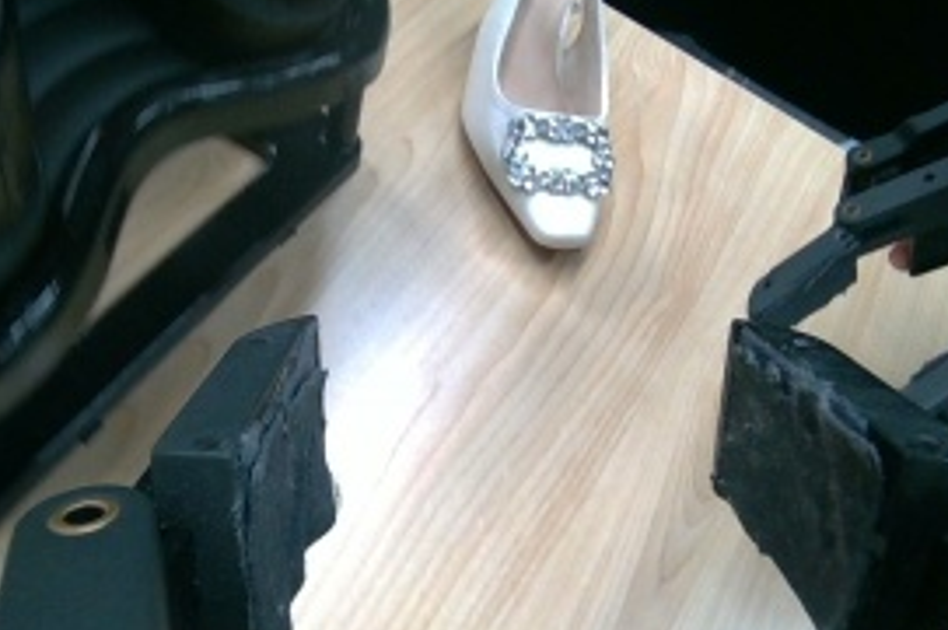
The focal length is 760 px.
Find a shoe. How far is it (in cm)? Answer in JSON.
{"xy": [536, 71], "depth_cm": 43.6}
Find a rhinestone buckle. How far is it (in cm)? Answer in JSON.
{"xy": [554, 127], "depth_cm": 38.5}
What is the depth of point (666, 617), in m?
0.317
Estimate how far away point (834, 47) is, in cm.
122.2
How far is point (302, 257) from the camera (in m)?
0.365
